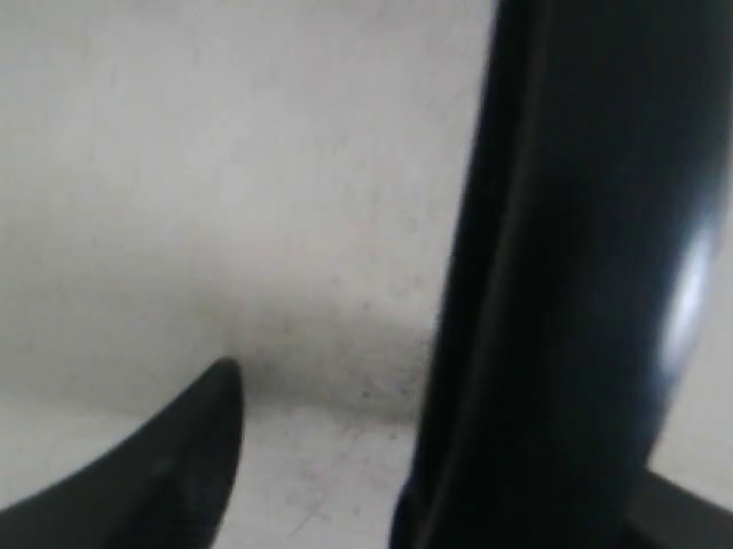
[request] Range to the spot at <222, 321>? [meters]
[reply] 0.129 meters.
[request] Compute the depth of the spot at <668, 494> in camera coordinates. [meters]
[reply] 0.072 meters.
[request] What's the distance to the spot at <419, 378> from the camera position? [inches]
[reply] 5.1 inches.
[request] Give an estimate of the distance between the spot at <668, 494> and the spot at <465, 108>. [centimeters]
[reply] 8.0 centimeters.
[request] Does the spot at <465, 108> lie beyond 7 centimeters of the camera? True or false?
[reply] True.
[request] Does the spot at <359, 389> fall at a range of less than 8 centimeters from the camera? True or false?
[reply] False.
